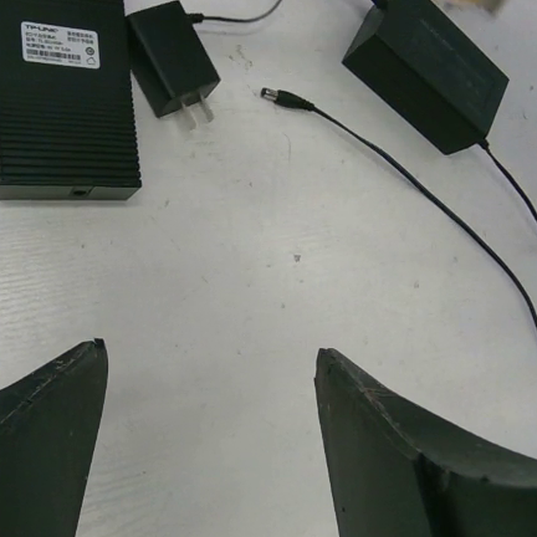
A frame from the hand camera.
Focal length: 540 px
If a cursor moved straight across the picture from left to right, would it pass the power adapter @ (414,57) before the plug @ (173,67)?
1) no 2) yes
1
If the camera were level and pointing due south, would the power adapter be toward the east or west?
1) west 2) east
1
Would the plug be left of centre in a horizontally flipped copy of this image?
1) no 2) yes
1
